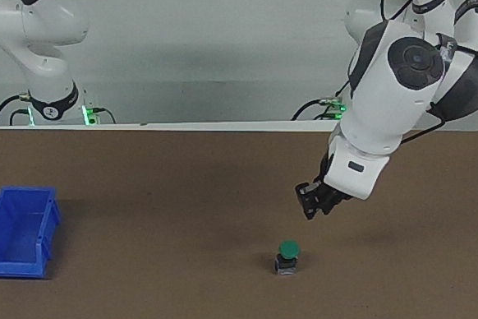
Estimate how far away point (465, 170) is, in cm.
117.7
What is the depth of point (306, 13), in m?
1.684
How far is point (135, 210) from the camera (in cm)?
109.5
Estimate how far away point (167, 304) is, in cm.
96.5
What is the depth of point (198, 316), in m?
0.951
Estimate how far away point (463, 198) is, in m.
1.132
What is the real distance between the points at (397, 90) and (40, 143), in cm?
88.2
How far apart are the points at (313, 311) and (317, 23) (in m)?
1.153
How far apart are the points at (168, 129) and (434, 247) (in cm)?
66.5
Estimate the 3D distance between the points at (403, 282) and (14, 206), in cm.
81.1
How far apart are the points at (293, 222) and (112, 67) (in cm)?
108.4
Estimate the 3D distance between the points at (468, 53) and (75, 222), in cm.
78.0
